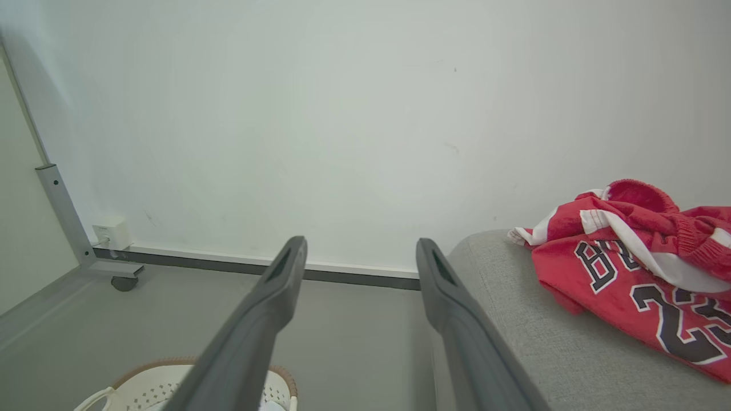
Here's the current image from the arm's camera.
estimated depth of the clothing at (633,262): 25cm
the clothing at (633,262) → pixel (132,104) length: 104cm
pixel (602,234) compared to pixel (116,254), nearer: pixel (602,234)
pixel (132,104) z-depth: 71cm
